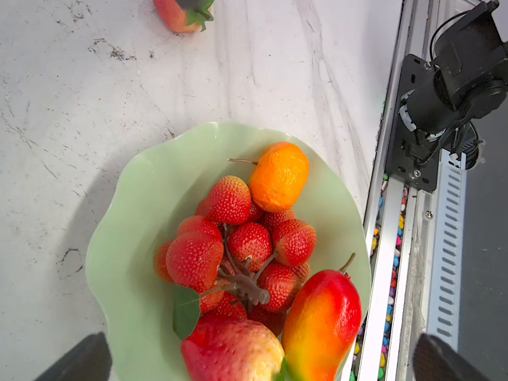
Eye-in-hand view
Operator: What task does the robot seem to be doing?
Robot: Putting fake fruit in a bowl
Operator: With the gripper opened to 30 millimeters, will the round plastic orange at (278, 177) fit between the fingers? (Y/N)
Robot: N.
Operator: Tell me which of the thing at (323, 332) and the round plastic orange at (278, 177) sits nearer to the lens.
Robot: The thing at (323, 332).
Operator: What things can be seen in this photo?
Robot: There is a pale green wavy-edged dish holding red strawberries, an orange fruit and larger red and yellow fruits, plus another red fruit on a white marbled table, a black mechanical device and dark gripper tips.
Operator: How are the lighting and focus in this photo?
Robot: The scene is brightly lit and mostly in focus, though the gripper tips at the bottom edge are blurry.
